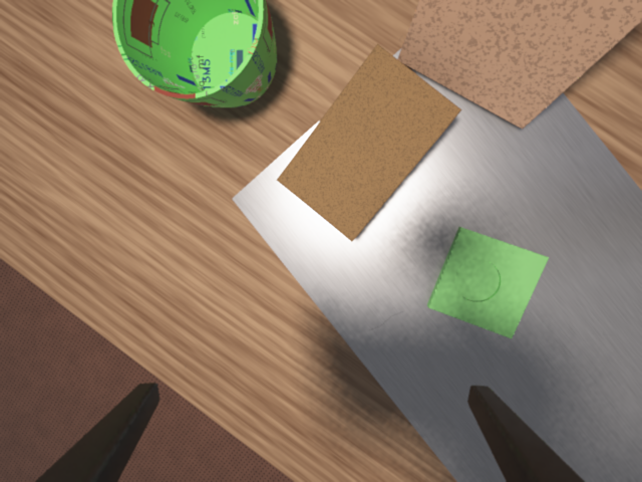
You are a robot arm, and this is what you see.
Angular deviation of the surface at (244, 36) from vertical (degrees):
90
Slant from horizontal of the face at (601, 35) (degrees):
65
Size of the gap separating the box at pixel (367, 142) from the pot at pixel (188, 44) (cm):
5.2
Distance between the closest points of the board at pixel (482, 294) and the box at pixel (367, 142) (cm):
5.9
